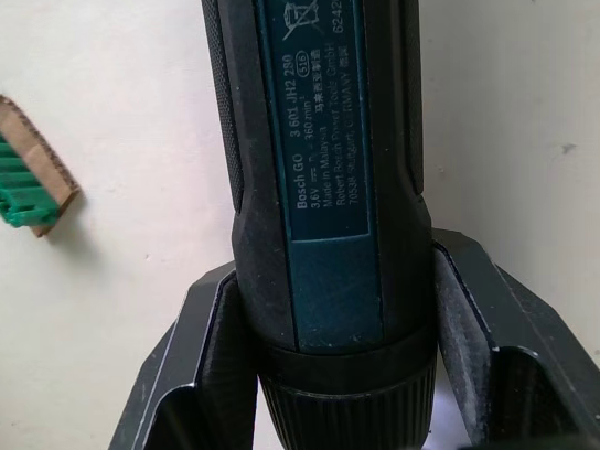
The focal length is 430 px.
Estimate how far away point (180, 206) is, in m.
0.118
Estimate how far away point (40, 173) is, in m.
0.126
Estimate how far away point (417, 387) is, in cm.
8.0
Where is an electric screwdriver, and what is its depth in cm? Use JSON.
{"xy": [315, 47], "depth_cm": 6.2}
